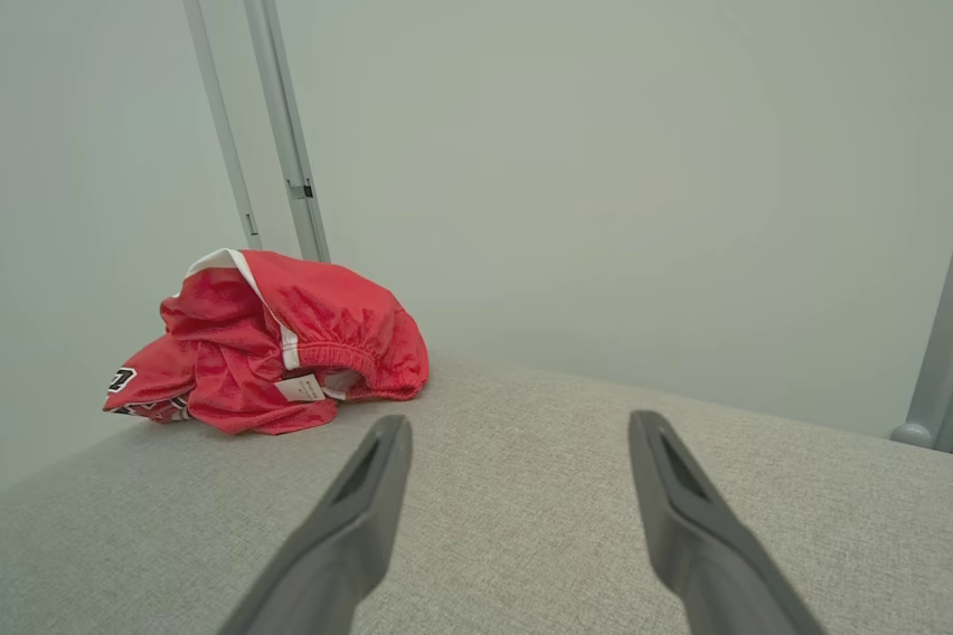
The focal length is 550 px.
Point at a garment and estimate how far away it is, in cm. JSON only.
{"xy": [290, 333], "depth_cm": 40.7}
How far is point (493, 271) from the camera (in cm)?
83.9
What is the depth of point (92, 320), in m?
0.747
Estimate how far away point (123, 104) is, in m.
0.730
